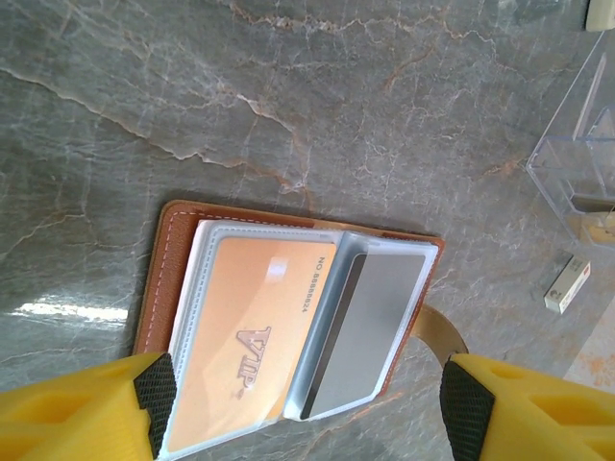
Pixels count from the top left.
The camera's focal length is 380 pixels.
the small white tag at pixel <568, 285> depth along approach from the fingertips: 0.246 m
required lateral move for the plain grey card at pixel <369, 331>: Right
the small white tag at pixel <568, 285> side relative to gripper (left/right): Right
gripper advance to level with the plain grey card at pixel <369, 331>: 0.079 m
